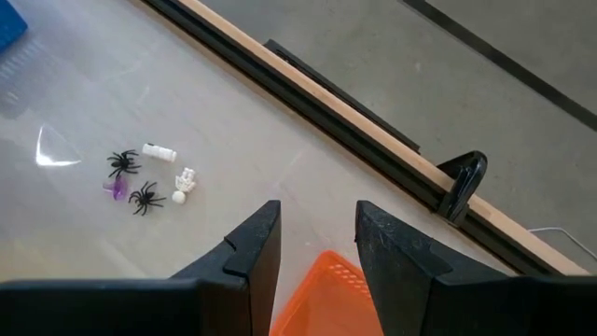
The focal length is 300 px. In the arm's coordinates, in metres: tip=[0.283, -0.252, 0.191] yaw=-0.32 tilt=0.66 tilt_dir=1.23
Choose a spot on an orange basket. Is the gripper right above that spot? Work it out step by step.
Orange basket: pixel (321, 299)
Spot straight below the gripper: (305, 244)
Gap right in the picture ≈ 0.015 m
Gap up in the picture ≈ -0.049 m
Picture right, in the arm's axes = (cos(yaw), sin(yaw)) = (cos(-0.32), sin(-0.32)) = (0.949, -0.315)
Picture up, in the arm's axes = (-sin(yaw), cos(yaw)) = (0.315, 0.949)
Move = gap right × picture right + gap up × picture up = 0.015 × (0.949, -0.315) + (-0.049) × (0.315, 0.949) = (-0.001, -0.051) m
Target = tip + move = (0.283, -0.252) + (-0.001, -0.051) = (0.282, -0.303) m
Distance to move = √((-0.001)² + (-0.051)²) = 0.051 m
Lined up (within 0.02 m)? 0.051 ≥ 0.02, so no
